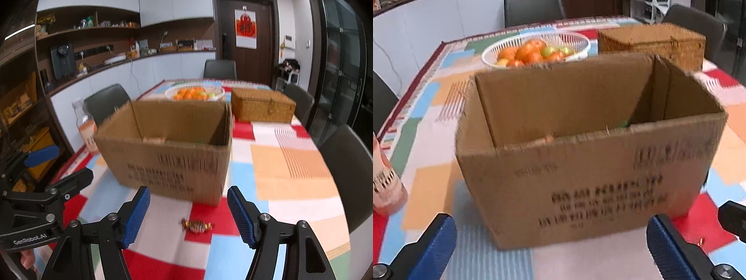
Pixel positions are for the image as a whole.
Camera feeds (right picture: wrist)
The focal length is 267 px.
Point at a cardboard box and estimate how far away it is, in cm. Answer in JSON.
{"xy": [598, 180], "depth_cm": 21.8}
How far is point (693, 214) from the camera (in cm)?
29.0
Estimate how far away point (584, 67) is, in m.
0.306
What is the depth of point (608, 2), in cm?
225.0
